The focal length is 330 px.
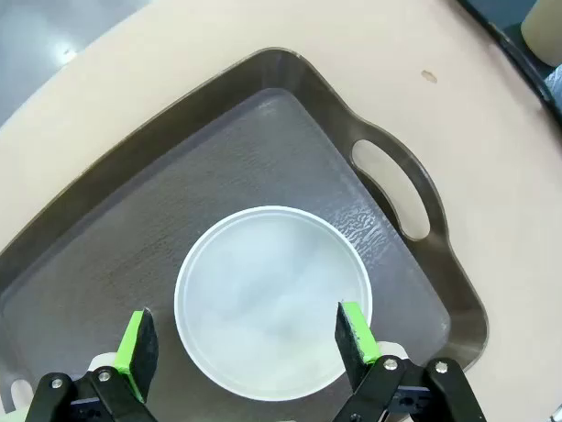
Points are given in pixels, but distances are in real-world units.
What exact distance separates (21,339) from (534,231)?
490mm

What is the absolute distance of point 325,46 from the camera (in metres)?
0.271

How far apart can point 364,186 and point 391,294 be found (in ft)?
0.275

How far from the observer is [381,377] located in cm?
9.0

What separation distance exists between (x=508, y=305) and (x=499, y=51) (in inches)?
9.94

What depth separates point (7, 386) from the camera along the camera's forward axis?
0.208 meters

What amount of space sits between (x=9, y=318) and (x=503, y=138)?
50.2cm

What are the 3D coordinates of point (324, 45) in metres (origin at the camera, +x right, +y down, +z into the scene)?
(0.039, -0.148, 0.272)

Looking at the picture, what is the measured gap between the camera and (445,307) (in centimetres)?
22.9

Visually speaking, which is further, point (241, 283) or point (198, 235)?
point (198, 235)

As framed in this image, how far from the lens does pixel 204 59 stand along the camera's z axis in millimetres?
273

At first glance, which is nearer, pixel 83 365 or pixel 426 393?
pixel 426 393

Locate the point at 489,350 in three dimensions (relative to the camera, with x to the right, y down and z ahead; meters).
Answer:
(0.177, 0.116, 0.225)

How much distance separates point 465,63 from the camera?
26.6 centimetres

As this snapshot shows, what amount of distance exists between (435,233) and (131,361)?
20.4cm

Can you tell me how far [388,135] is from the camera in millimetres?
218

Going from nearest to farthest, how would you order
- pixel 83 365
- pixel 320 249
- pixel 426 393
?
pixel 426 393
pixel 320 249
pixel 83 365

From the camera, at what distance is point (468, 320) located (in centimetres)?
21.6

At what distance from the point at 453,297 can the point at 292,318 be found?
4.86 inches

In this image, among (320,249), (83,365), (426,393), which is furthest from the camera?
(83,365)

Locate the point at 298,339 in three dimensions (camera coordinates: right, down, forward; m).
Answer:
(0.012, 0.084, 0.206)

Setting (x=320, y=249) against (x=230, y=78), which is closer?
(x=320, y=249)

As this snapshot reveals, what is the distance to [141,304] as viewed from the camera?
0.237 meters
